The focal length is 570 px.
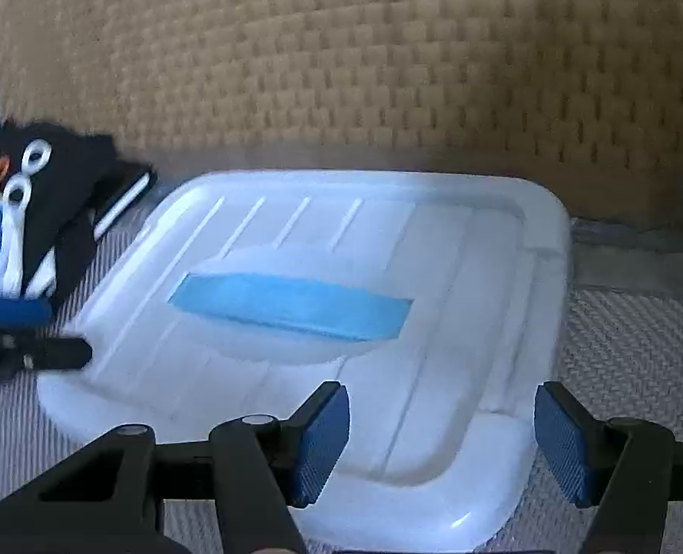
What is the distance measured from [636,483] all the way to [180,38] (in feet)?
1.252

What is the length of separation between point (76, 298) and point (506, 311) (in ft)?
0.924

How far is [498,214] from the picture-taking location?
0.270 meters

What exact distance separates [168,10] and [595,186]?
29.7cm

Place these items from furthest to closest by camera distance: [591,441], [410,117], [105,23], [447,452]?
[105,23]
[410,117]
[447,452]
[591,441]

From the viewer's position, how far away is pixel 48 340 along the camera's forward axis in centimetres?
24.9

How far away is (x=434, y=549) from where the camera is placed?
0.172 meters

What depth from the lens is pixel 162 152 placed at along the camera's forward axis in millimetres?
430

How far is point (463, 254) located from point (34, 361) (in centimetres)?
21.0

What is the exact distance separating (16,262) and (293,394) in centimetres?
23.1

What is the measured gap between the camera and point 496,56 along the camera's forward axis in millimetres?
267

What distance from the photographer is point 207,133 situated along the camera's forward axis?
0.395 metres

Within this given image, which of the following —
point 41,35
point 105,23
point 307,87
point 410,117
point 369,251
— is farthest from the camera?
point 41,35

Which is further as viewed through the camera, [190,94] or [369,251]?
[190,94]

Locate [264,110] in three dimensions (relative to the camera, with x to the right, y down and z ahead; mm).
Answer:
(-53, -109, 364)

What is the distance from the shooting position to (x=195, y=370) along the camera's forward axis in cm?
26.1

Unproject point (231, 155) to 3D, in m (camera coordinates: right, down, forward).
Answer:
(-0.080, -0.085, 0.397)

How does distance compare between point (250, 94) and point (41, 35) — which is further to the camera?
point (41, 35)

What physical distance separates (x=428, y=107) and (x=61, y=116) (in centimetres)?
36.6

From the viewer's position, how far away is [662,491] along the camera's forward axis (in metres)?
0.068

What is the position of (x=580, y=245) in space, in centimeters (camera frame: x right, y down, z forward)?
(11.4, -1.5, 25.7)

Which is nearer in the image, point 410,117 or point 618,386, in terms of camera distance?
point 618,386

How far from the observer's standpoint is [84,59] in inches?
16.49
